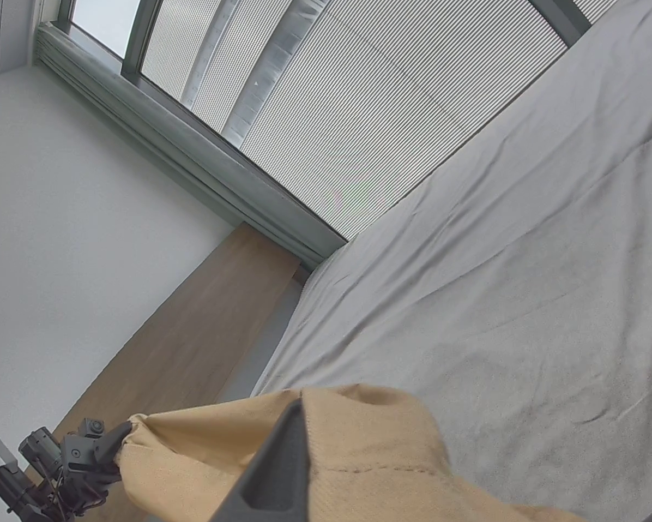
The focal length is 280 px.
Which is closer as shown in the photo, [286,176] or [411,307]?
[411,307]

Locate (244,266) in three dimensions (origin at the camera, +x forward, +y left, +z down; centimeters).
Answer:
(134.7, 39.8, 2.7)

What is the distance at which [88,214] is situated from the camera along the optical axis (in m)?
1.043

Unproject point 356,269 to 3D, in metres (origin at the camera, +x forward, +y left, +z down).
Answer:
(1.006, -0.108, 0.031)

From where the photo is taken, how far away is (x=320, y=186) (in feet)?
4.546

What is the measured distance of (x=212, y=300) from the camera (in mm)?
1159

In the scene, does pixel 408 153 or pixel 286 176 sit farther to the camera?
pixel 286 176

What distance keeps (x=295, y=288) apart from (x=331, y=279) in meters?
0.365

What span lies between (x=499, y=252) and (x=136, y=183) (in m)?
1.610

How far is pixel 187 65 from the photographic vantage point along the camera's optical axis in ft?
3.915

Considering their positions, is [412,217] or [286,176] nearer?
[412,217]

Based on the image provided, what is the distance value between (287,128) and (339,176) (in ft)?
1.122

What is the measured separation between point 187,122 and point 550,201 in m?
1.603

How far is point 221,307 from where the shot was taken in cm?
116.1

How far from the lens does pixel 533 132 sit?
564mm

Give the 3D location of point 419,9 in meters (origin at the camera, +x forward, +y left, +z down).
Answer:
(0.811, -0.363, -0.941)

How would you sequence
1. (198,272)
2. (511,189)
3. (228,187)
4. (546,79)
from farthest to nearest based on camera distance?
(228,187) > (198,272) > (546,79) > (511,189)

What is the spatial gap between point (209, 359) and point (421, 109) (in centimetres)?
130.9

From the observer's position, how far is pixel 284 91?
1.159 m

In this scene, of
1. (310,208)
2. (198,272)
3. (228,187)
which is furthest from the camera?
(310,208)

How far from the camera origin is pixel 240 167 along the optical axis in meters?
1.309

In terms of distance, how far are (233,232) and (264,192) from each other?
0.276m

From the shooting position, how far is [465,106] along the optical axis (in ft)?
3.204
